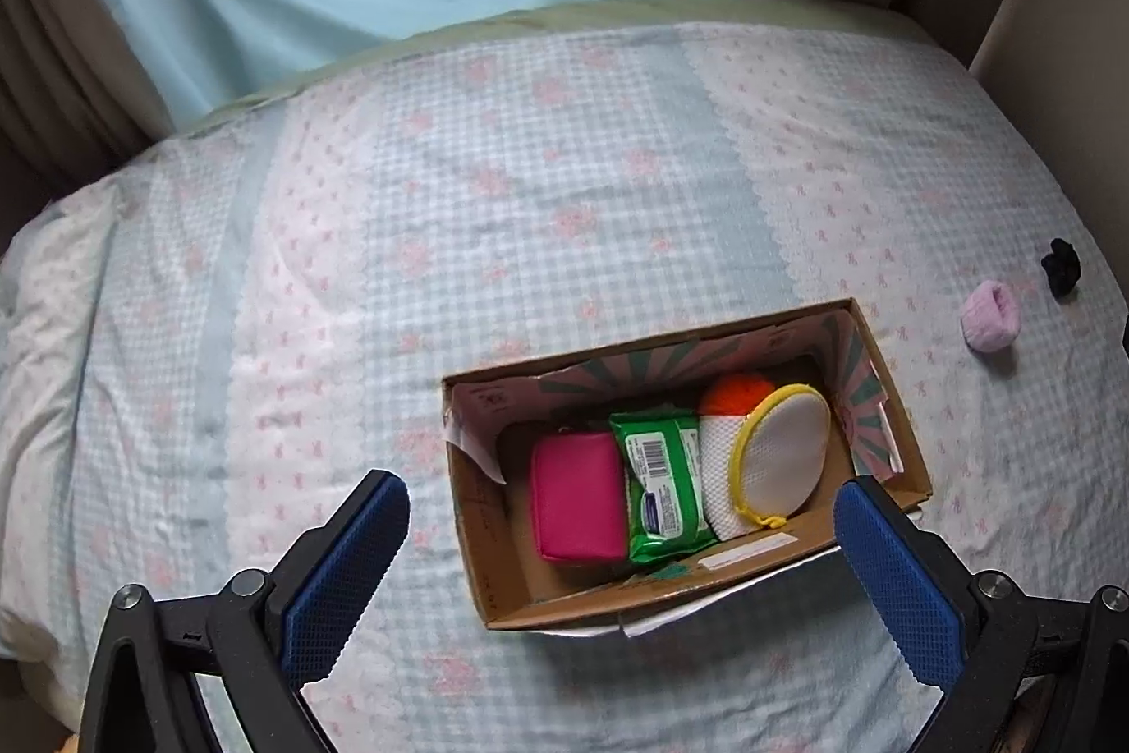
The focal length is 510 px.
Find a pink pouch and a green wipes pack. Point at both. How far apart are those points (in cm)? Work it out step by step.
Pink pouch: pixel (580, 506), depth ≈ 35.2 cm
Green wipes pack: pixel (662, 447), depth ≈ 36.8 cm
Difference across the image ≈ 7.3 cm
Depth difference = 36.8 − 35.2 = 1.6 cm
Distance = √(difference across the image² + depth difference²) = √(7.3² + 1.6²) = 7.5 cm
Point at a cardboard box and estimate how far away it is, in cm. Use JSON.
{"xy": [497, 410], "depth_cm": 38.7}
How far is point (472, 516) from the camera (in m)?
0.310
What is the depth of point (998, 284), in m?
0.436
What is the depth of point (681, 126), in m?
0.567
